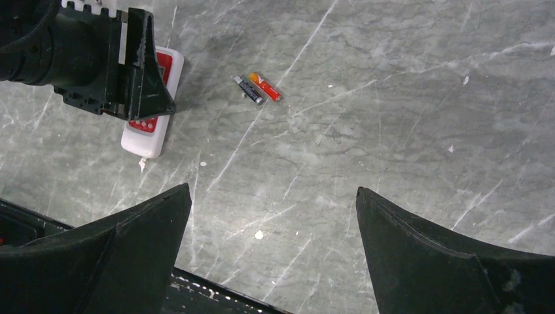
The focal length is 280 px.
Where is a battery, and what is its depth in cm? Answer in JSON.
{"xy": [255, 96], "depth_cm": 31.4}
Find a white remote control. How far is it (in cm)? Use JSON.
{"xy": [143, 135], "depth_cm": 34.2}
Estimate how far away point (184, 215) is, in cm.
14.1
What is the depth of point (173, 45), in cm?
35.2
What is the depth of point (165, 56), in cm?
33.3
